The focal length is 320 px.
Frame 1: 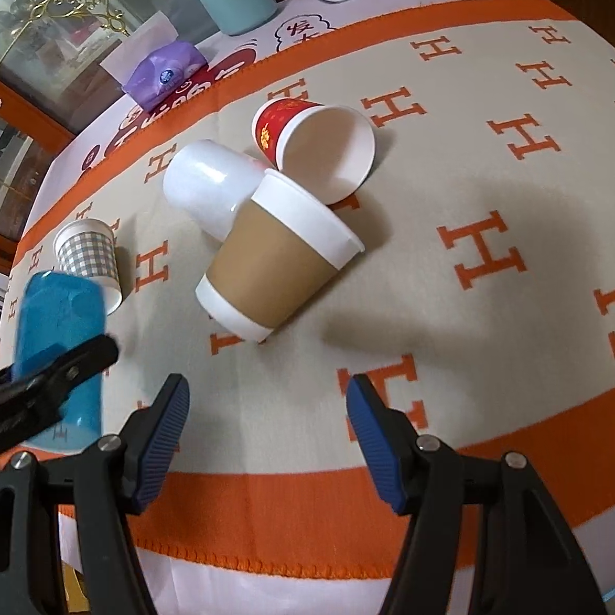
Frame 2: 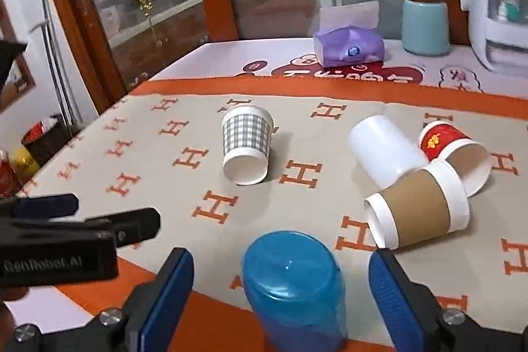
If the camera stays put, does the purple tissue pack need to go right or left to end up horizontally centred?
left
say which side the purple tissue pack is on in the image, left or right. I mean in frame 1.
left
